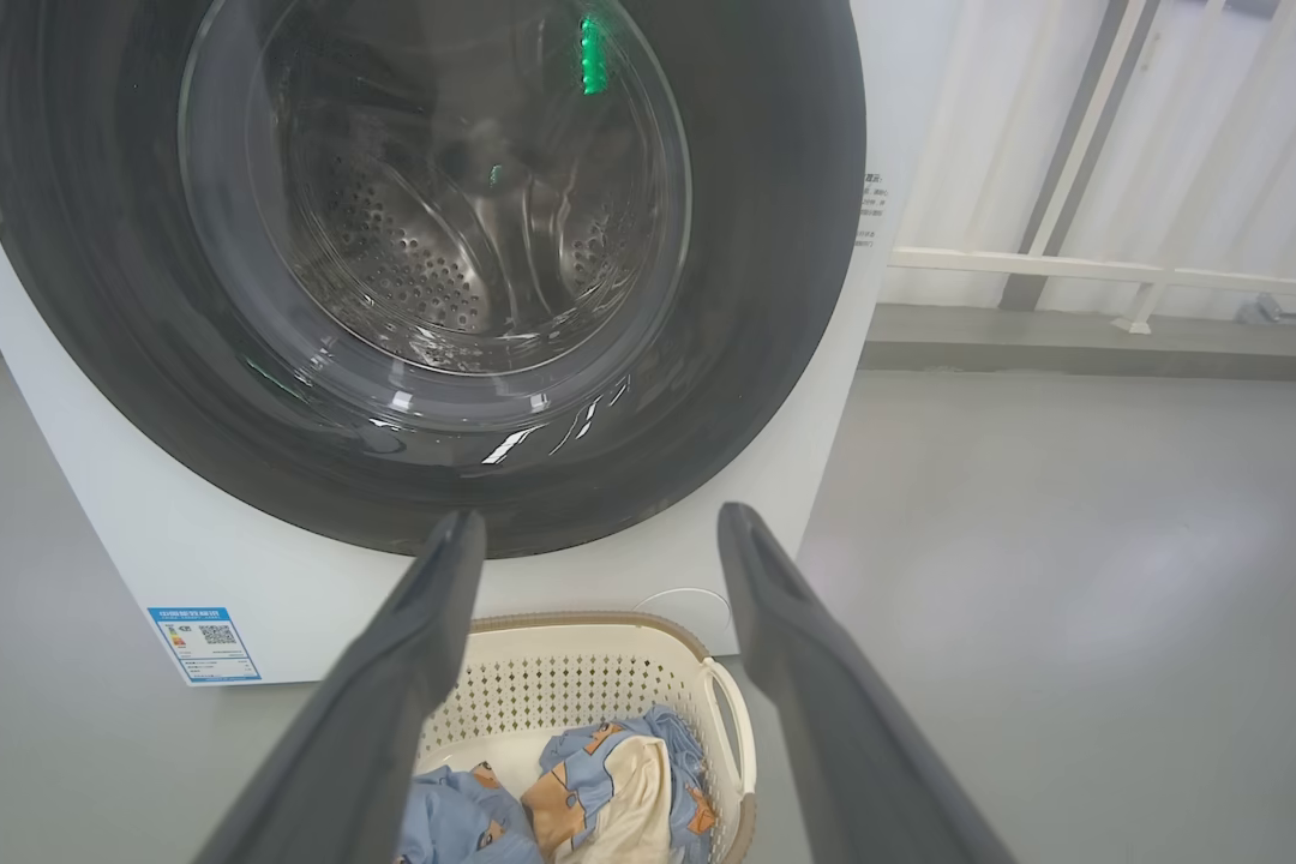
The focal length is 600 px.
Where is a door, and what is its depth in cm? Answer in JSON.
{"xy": [786, 299], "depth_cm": 36.1}
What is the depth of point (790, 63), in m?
0.292
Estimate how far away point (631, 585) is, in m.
0.538
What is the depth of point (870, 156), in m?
0.355
